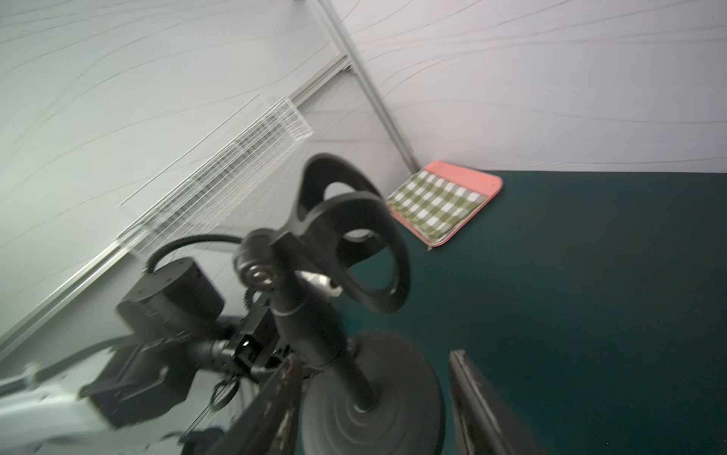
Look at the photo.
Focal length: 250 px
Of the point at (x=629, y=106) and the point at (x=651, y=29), the point at (x=629, y=106) is lower.
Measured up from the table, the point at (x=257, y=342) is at 261 millimetres.
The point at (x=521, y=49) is 235 millimetres above the table.
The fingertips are 313 millimetres off the table.
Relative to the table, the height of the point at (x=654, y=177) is 0 millimetres.
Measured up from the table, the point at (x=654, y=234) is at 0 millimetres.
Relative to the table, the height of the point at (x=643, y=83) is 141 millimetres.
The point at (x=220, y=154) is 402 millimetres above the table.
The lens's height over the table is 394 millimetres.
